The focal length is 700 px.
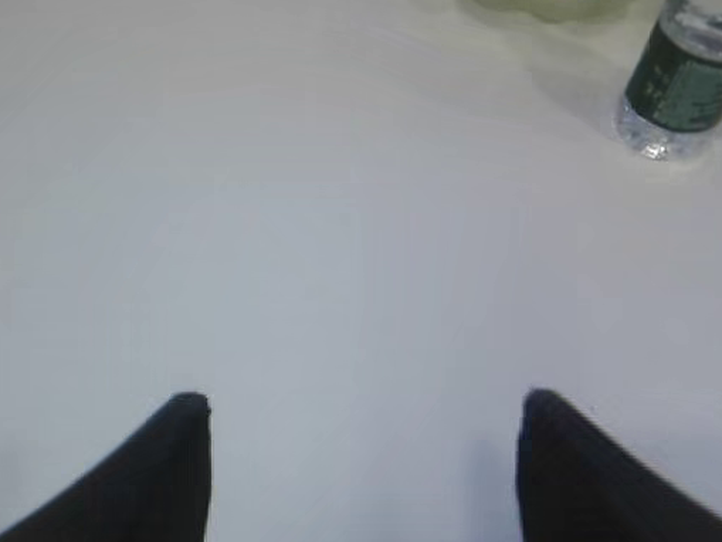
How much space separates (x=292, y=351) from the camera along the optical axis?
1.189 ft

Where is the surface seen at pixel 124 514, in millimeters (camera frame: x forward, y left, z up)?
(82, 28, -28)

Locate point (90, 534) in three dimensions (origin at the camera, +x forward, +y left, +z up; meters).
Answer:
(0.077, 0.030, -0.029)

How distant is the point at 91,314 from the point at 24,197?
0.311 feet

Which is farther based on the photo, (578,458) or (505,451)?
(505,451)

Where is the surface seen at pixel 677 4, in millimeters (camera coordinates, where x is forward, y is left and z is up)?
(378, -170, 143)

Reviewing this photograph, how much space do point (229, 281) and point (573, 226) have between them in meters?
0.202

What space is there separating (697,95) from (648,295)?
0.115 m

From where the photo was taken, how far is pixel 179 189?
417 millimetres

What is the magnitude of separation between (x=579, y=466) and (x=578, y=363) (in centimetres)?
28.4

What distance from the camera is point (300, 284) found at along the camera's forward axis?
1.260 ft

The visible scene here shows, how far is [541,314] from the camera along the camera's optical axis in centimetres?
37.9

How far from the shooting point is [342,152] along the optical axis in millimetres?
436

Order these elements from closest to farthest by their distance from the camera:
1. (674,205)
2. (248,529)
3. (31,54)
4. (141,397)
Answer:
(248,529), (141,397), (674,205), (31,54)

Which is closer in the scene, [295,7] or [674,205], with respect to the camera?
[674,205]

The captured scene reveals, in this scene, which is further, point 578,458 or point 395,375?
point 395,375

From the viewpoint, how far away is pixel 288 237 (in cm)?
40.1

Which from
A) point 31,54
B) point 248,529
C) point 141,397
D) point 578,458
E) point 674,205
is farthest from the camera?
point 31,54

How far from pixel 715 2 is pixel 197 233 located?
0.987 feet

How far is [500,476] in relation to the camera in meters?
0.331

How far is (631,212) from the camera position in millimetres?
418

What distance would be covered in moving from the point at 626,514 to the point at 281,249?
0.326 meters

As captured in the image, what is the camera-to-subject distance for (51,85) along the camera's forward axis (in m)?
0.461
